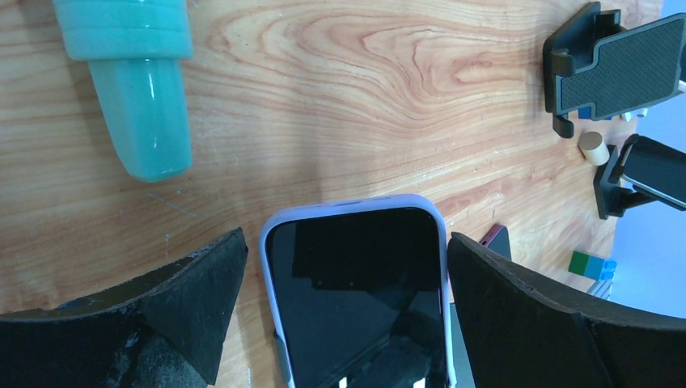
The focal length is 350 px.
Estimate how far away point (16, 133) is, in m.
0.10
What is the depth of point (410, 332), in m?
0.15
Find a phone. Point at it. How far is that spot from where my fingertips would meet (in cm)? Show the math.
Where the fingertips would meet: pixel (346, 238), depth ≈ 14.9 cm
Phone: pixel (353, 252), depth ≈ 14.2 cm
Forward = object depth - fingertip depth = 14.2 - 14.9 = -0.7 cm
Right of the fingertips ≈ 0.3 cm
Down from the fingertips ≈ 0.5 cm
Total distance = √(forward² + right² + down²) = √((-0.7)² + 0.3² + 0.5²) = 0.9 cm
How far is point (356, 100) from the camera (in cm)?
18.0
